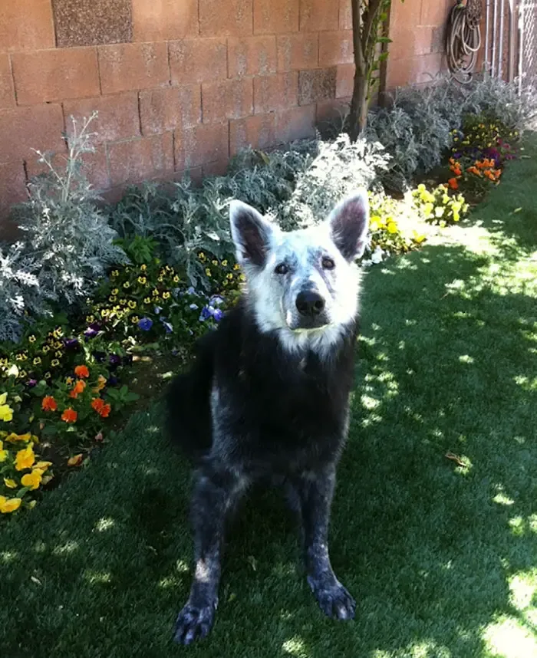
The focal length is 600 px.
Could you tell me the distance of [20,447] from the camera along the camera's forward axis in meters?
2.95

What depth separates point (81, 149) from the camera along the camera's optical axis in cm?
405

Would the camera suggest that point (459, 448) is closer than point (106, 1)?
Yes

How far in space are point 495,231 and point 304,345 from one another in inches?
188

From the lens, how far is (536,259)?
580cm

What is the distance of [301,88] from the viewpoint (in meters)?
6.74

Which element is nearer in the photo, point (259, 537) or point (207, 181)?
point (259, 537)

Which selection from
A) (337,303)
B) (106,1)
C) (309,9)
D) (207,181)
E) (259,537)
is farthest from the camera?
(309,9)

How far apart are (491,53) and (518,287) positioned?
26.7ft

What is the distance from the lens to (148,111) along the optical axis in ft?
16.5

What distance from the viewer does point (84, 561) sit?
2561 millimetres

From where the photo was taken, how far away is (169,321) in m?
4.10

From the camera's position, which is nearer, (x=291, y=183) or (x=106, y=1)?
(x=106, y=1)

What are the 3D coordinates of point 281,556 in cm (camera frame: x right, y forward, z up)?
(6, 268, -102)

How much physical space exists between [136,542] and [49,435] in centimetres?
89

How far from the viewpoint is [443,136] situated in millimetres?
7793

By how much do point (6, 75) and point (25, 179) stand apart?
67cm

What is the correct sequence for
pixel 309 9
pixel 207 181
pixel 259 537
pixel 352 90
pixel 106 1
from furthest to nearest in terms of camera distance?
pixel 352 90 > pixel 309 9 > pixel 207 181 > pixel 106 1 > pixel 259 537

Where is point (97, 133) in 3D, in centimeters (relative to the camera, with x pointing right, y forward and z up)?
(-124, 432, 141)

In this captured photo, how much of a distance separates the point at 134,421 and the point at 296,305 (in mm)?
1606

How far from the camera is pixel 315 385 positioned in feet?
7.92

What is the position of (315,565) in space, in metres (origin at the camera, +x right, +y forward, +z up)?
(0.20, 2.53, -1.00)

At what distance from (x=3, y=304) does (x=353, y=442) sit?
2.20 m
